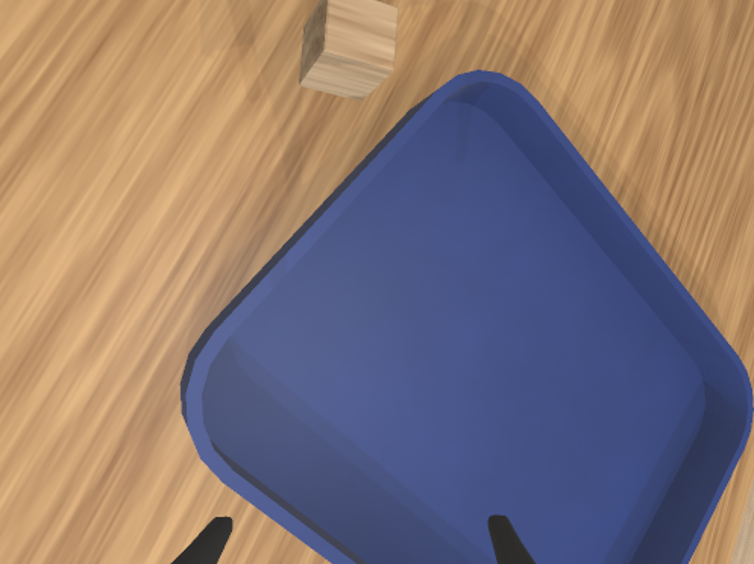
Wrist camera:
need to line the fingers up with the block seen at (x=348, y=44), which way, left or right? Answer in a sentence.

To reach the block seen at (x=348, y=44), the hand has to go left.

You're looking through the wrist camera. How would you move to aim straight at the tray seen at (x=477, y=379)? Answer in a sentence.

For the TCP to aim directly at the tray seen at (x=477, y=379), the required in-plane correction is 2.0 in right and 0.1 in up.

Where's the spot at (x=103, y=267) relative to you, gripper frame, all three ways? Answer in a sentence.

Relative to the gripper's fingertips, the spot at (x=103, y=267) is positioned 4.1 in left, 2.5 in up and 3.0 in forward.

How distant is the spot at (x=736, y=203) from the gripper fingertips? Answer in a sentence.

Measured from the fingertips, the spot at (x=736, y=203) is 14.1 in away.

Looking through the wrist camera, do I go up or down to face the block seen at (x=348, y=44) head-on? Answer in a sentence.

For pointing at the block seen at (x=348, y=44), the required shift in the wrist image is up.

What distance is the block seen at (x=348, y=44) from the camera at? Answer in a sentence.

From the lens, the block seen at (x=348, y=44) is about 8.7 in away.

